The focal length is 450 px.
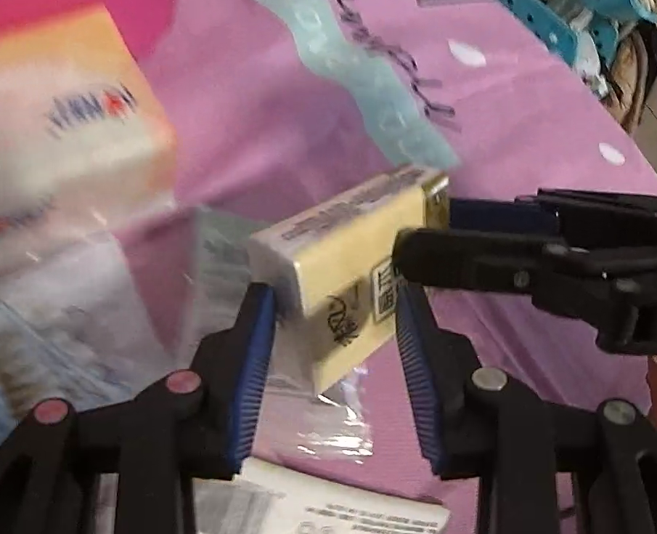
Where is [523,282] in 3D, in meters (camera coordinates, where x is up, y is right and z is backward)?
(-0.006, 0.058, -0.125)

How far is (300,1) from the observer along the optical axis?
10.20 inches

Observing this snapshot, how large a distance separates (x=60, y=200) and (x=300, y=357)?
3.50 inches

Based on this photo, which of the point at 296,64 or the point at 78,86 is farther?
the point at 296,64

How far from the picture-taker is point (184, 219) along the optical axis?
18.1cm

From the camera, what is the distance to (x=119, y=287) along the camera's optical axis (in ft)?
0.489

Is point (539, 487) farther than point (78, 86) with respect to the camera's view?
No

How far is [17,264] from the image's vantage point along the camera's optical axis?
132 mm

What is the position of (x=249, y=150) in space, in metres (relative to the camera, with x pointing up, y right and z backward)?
(0.055, -0.038, -0.205)

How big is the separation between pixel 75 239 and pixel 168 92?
9.9 cm

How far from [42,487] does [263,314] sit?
0.066 m

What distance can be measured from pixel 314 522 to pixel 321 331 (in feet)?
0.214

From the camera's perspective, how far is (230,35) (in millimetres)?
232

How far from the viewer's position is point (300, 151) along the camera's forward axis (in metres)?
0.216

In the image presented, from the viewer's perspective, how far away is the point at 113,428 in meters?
0.072

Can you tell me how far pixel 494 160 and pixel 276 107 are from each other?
0.143m

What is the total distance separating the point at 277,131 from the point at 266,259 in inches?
4.66

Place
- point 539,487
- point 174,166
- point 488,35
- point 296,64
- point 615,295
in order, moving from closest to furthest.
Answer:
point 539,487 < point 615,295 < point 174,166 < point 296,64 < point 488,35

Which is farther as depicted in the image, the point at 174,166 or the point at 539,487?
the point at 174,166

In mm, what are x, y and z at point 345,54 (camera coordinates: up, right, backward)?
(133, 11, -260)

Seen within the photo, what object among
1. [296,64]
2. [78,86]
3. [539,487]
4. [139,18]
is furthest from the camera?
[296,64]

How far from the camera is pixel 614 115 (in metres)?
0.867

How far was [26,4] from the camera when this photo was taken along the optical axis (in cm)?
12.4
